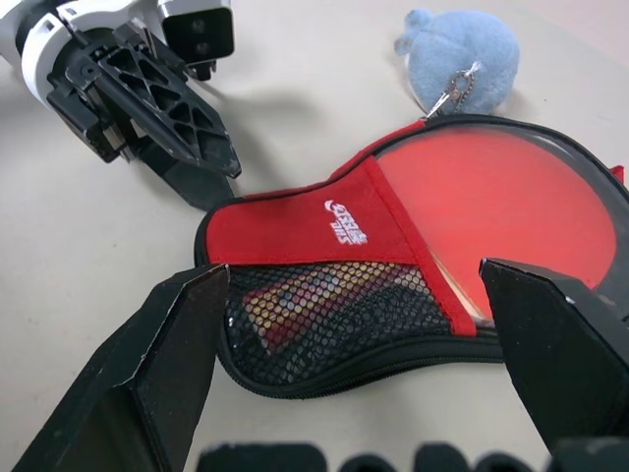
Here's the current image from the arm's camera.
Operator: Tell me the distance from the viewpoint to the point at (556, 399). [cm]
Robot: 7.1
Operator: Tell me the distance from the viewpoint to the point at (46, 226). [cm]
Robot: 21.4
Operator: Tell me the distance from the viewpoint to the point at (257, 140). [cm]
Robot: 26.0
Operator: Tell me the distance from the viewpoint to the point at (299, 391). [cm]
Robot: 15.7
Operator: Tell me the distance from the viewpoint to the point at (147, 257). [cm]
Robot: 20.8
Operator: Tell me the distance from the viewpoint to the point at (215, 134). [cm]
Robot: 16.1
